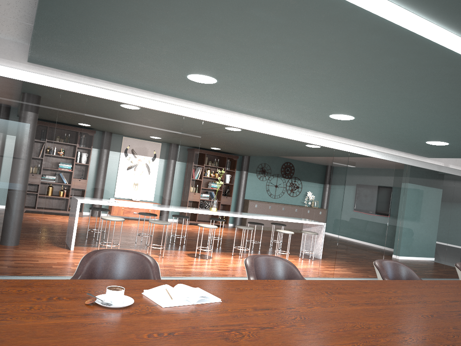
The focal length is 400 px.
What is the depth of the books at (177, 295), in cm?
166.8
